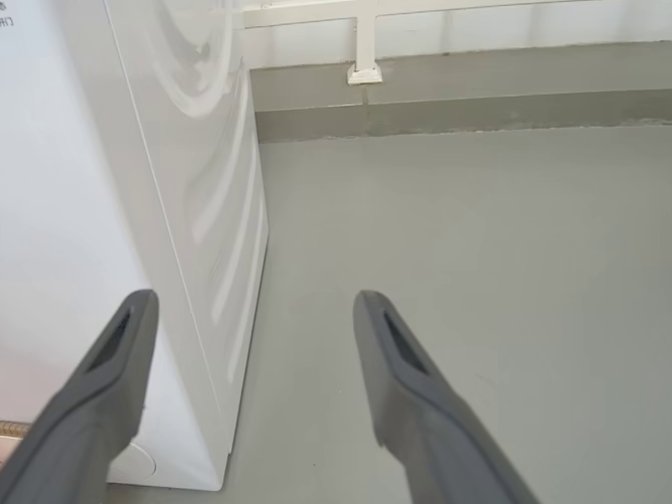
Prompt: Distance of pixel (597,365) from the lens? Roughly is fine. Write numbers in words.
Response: Twenty-four inches.

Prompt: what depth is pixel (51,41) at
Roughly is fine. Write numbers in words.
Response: Eight inches.

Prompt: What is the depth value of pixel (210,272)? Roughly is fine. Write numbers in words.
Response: Seventeen inches.

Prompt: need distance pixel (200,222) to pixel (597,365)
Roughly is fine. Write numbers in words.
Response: Nineteen inches.

